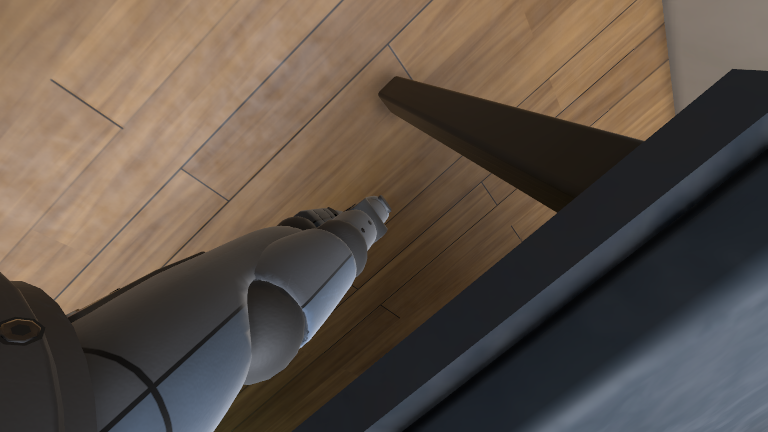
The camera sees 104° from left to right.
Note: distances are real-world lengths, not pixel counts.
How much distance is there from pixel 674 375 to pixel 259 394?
1.363m

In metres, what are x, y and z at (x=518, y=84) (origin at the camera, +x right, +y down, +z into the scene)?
(0.392, -0.383, 0.878)

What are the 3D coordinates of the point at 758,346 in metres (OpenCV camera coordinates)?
(0.227, 0.079, 0.183)

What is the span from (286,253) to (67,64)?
0.829m

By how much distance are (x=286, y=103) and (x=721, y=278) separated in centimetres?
76.4

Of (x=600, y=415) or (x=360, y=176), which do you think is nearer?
(x=600, y=415)

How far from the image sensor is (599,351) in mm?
159

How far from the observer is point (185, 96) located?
660mm

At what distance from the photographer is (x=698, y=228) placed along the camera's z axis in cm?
16.4

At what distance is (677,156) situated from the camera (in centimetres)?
17.3

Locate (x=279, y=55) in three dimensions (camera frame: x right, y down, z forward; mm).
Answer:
(-234, -360, 675)

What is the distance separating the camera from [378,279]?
1.082 m

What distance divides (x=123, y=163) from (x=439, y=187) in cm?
82.3

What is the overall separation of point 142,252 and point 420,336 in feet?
2.898

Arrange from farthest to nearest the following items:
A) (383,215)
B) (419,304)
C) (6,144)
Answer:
1. (419,304)
2. (6,144)
3. (383,215)

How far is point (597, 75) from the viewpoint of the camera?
0.941 m

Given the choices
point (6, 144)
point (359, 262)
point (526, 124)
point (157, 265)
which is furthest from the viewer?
point (157, 265)

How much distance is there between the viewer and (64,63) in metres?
0.580

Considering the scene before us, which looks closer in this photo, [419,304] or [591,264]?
[591,264]

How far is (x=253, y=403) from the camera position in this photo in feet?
3.951

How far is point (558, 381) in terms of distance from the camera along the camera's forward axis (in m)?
0.162

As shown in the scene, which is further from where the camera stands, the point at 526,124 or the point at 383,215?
the point at 526,124

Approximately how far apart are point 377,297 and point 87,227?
0.844 meters
